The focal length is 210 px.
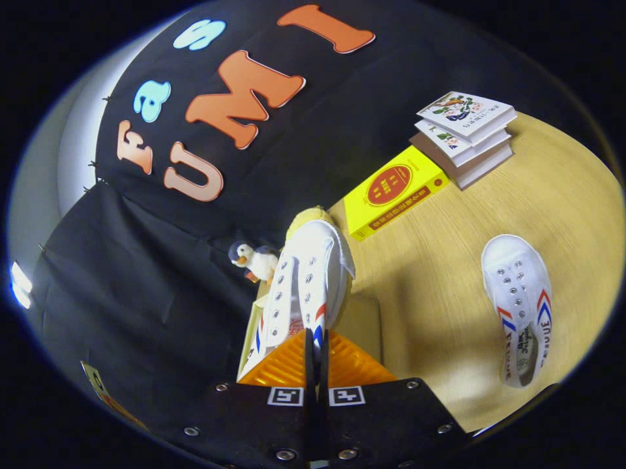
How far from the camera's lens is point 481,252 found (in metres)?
0.253

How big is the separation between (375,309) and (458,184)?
310 mm

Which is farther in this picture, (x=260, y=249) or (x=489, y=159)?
(x=260, y=249)

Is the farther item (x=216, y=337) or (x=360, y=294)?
(x=216, y=337)

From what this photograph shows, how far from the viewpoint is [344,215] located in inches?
25.42

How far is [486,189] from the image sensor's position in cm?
28.6

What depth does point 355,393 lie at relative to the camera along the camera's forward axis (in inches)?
2.28

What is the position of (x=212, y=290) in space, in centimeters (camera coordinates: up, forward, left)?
(-33.7, 102.3, 54.2)

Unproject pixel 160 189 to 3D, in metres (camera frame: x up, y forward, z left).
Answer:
(0.264, 0.836, 0.749)

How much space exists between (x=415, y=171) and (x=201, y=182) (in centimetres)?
80.7

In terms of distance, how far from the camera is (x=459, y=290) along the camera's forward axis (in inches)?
10.12

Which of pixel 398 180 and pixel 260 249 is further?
pixel 260 249

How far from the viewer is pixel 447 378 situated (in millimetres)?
181

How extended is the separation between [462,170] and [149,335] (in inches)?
51.49

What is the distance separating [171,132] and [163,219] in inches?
23.08

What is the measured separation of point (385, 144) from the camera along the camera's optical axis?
61.4 centimetres

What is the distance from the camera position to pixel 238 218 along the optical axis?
95.9cm

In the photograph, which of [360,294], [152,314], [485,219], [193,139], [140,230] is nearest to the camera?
[485,219]

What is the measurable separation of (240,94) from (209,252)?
0.906 meters

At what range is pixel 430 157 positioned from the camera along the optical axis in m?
0.414

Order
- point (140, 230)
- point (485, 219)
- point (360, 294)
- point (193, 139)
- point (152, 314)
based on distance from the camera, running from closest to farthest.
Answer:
point (485, 219) < point (360, 294) < point (193, 139) < point (152, 314) < point (140, 230)

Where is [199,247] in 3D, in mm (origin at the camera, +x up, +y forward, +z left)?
(-74, 1055, 618)

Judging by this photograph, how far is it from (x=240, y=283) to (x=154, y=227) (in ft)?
2.013
